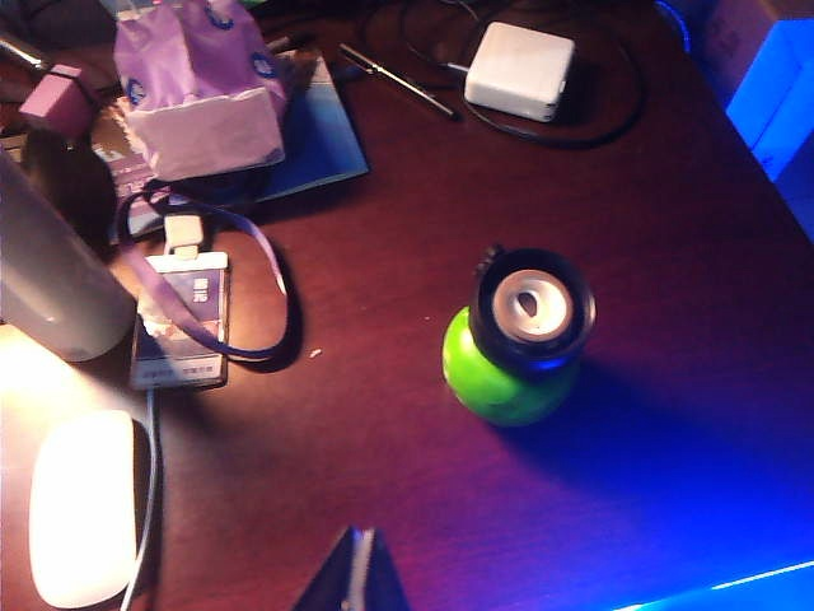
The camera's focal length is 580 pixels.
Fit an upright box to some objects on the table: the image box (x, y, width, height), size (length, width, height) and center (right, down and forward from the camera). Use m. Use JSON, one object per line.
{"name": "green bottle", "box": [443, 247, 152, 179], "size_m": [0.073, 0.072, 0.116], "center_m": [0.058, 0.031, 0.334]}

